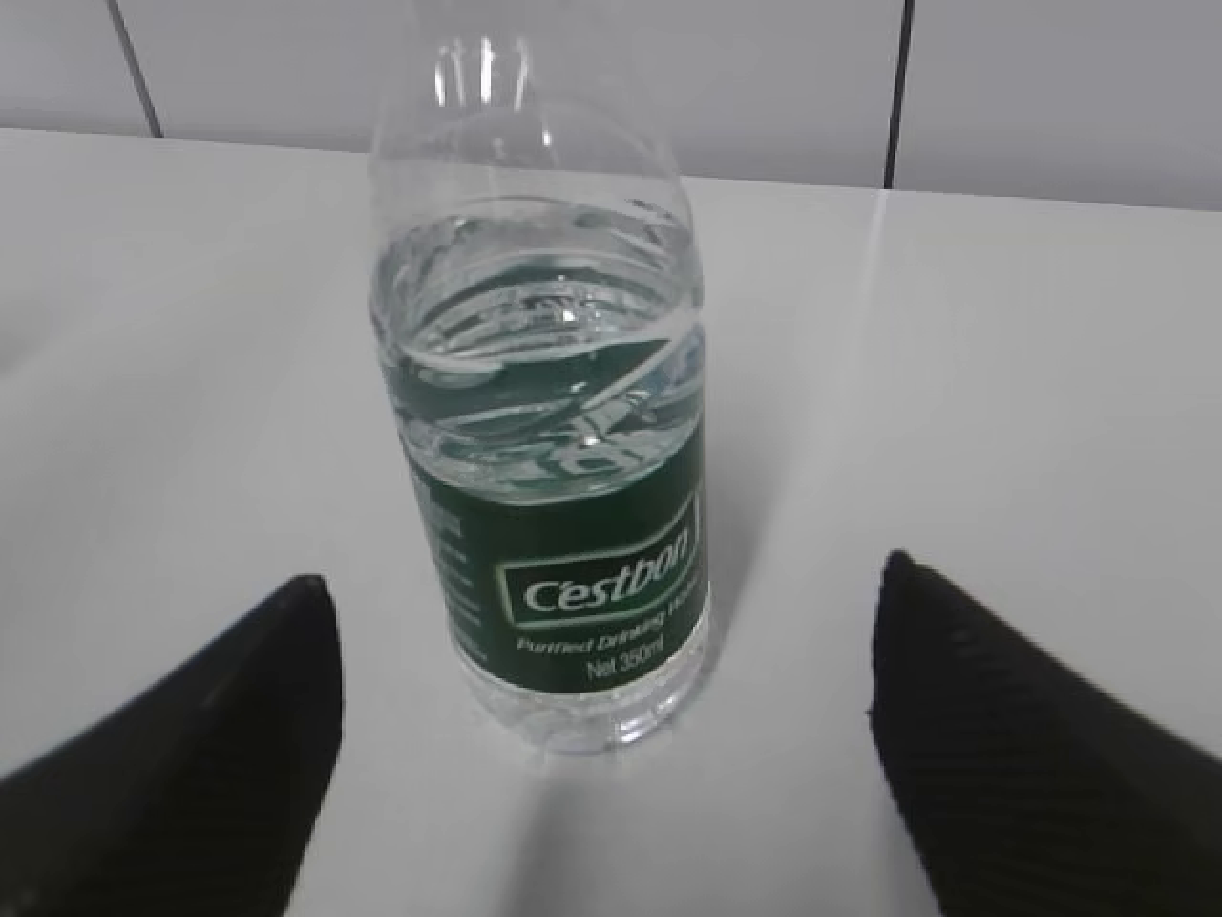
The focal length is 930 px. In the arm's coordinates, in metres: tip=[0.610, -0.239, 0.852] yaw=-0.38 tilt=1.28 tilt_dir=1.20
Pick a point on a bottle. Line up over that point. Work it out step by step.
Bottle: pixel (556, 478)
Spot straight below the gripper: below the image
Offset right in the image ≈ -0.008 m
Offset up in the image ≈ 0.042 m
Image right, in the arm's axes = (cos(yaw), sin(yaw)) = (cos(-0.38), sin(-0.38)) = (0.929, -0.371)
Image up, in the arm's axes = (-sin(yaw), cos(yaw)) = (0.371, 0.929)
Move = offset right * image right + offset up * image up = -0.008 * (0.929, -0.371) + 0.042 * (0.371, 0.929) = (0.008, 0.042) m
New position = tip + move = (0.610, -0.239) + (0.008, 0.042) = (0.618, -0.197) m
Distance to move = sqrt(0.008^2 + 0.042^2) = 0.043 m
Lined up to begin with (within 0.02 m)? 0.043 >= 0.02, so no
